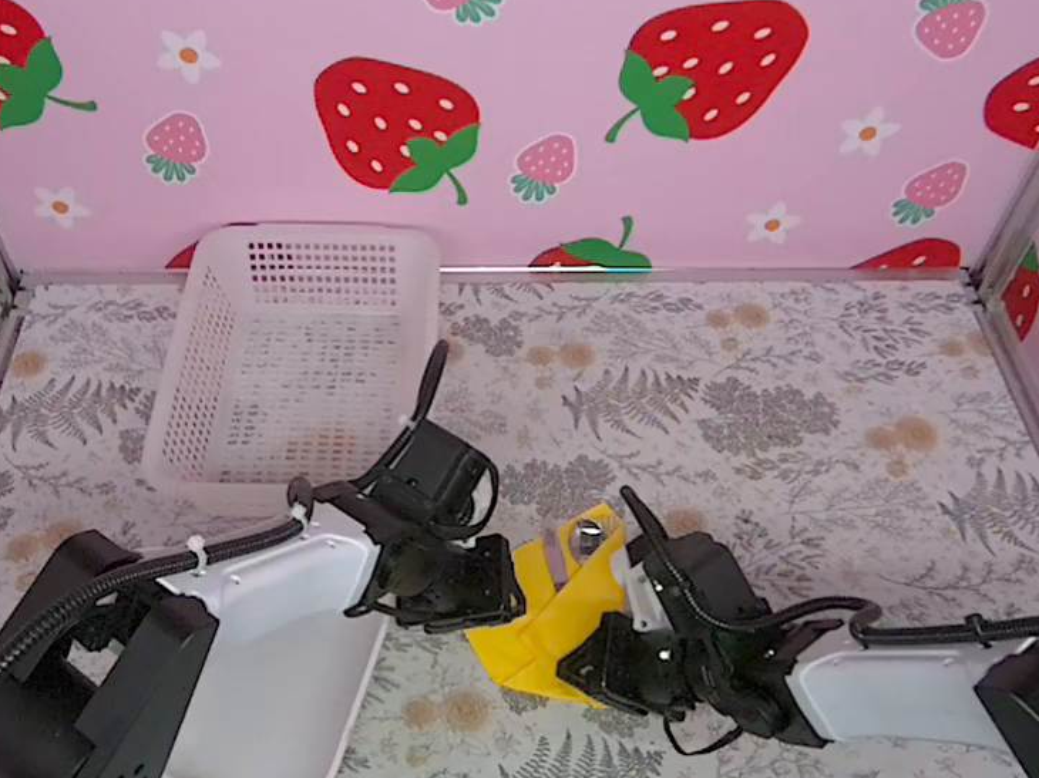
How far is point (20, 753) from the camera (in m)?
0.48
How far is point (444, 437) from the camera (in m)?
0.76
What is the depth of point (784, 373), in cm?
115.2
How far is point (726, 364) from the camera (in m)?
1.17
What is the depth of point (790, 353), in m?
1.18
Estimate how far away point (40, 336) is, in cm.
118.7
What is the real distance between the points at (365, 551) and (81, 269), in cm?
78.2
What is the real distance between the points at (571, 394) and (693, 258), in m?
0.28
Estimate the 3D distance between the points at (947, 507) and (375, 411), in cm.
59.1
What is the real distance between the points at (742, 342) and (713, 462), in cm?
17.7
